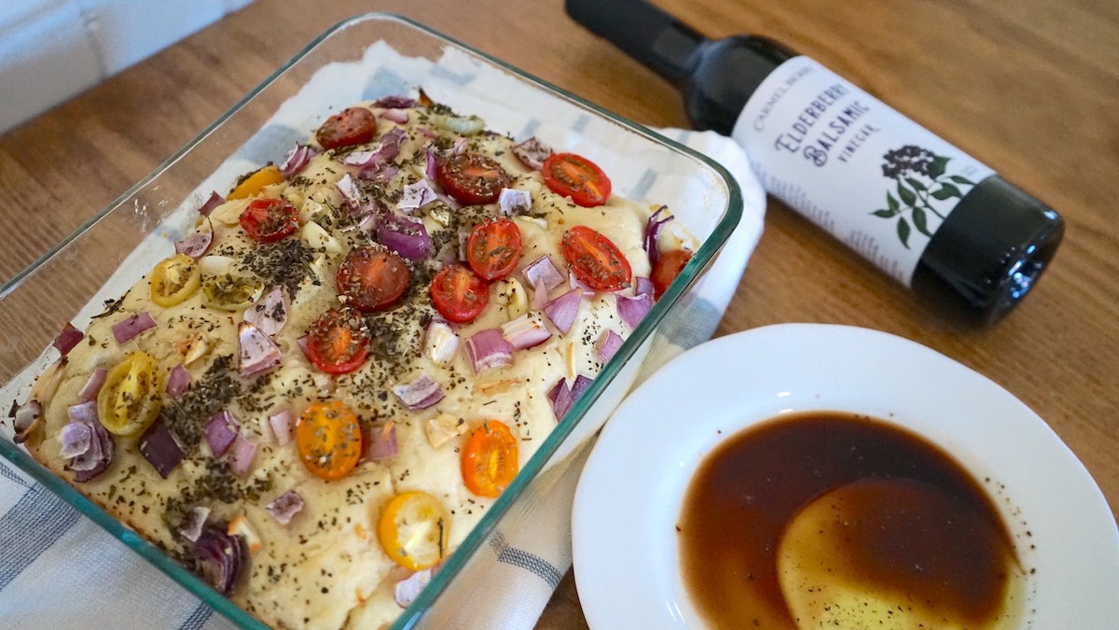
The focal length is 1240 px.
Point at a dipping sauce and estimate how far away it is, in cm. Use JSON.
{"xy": [845, 533], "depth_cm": 43.4}
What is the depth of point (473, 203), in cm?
45.5
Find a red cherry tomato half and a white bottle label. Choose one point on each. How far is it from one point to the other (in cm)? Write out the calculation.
Red cherry tomato half: at (472, 177), depth ≈ 45.5 cm
White bottle label: at (852, 162), depth ≈ 48.8 cm
Offset in the image plane ≈ 14.7 cm
Depth offset = 48.8 - 45.5 = 3.3 cm
Distance = √(offset in the image plane² + depth offset²) = √(14.7² + 3.3²) = 15.1 cm
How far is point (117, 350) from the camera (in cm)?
41.3
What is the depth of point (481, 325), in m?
0.420
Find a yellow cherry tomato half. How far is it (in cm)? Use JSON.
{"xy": [130, 396], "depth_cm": 39.3}
